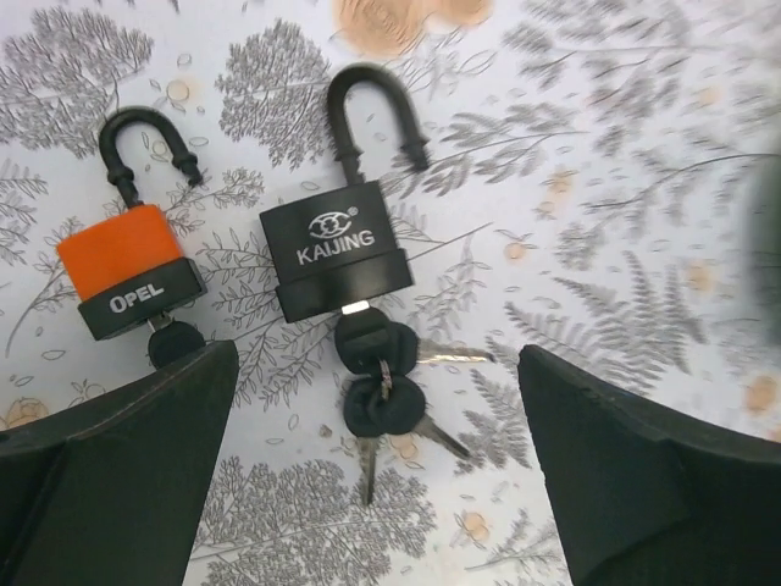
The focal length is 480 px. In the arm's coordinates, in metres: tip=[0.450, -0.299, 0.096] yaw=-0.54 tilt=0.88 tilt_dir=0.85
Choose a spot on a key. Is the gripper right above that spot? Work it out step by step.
Key: pixel (361, 338)
Going straight down, the gripper lands at: (350, 336)
Error right in the picture ≈ 0.005 m
Error up in the picture ≈ -0.001 m
Picture right, in the arm's axes = (cos(yaw), sin(yaw)) = (cos(-0.54), sin(-0.54)) = (0.858, -0.514)
Picture up, in the arm's axes = (-sin(yaw), cos(yaw)) = (0.514, 0.858)
Move = error right * picture right + error up * picture up = 0.005 * (0.858, -0.514) + (-0.001) * (0.514, 0.858) = (0.004, -0.003) m
Target = tip + move = (0.450, -0.299) + (0.004, -0.003) = (0.454, -0.302) m
Distance to move = sqrt(0.004^2 + (-0.003)^2) = 0.005 m
Lined up (within 0.02 m)? 0.005 < 0.02, so yes
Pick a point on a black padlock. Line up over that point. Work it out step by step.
Black padlock: pixel (341, 252)
Going straight down, the gripper lands at: (350, 336)
Error right in the picture ≈ -0.005 m
Error up in the picture ≈ 0.036 m
Picture right, in the arm's axes = (cos(yaw), sin(yaw)) = (cos(-0.54), sin(-0.54)) = (0.858, -0.514)
Picture up, in the arm's axes = (-sin(yaw), cos(yaw)) = (0.514, 0.858)
Move = error right * picture right + error up * picture up = -0.005 * (0.858, -0.514) + 0.036 * (0.514, 0.858) = (0.014, 0.033) m
Target = tip + move = (0.450, -0.299) + (0.014, 0.033) = (0.464, -0.266) m
Distance to move = sqrt(0.014^2 + 0.033^2) = 0.036 m
Lined up to begin with (within 0.02 m)? 0.036 >= 0.02, so no
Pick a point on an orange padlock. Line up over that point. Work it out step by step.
Orange padlock: pixel (128, 270)
Going straight down, the gripper lands at: (350, 336)
Error right in the picture ≈ -0.087 m
Error up in the picture ≈ 0.027 m
Picture right, in the arm's axes = (cos(yaw), sin(yaw)) = (cos(-0.54), sin(-0.54)) = (0.858, -0.514)
Picture up, in the arm's axes = (-sin(yaw), cos(yaw)) = (0.514, 0.858)
Move = error right * picture right + error up * picture up = -0.087 * (0.858, -0.514) + 0.027 * (0.514, 0.858) = (-0.061, 0.068) m
Target = tip + move = (0.450, -0.299) + (-0.061, 0.068) = (0.389, -0.231) m
Distance to move = sqrt((-0.061)^2 + 0.068^2) = 0.091 m
Lined up to begin with (within 0.02 m)? 0.091 >= 0.02, so no
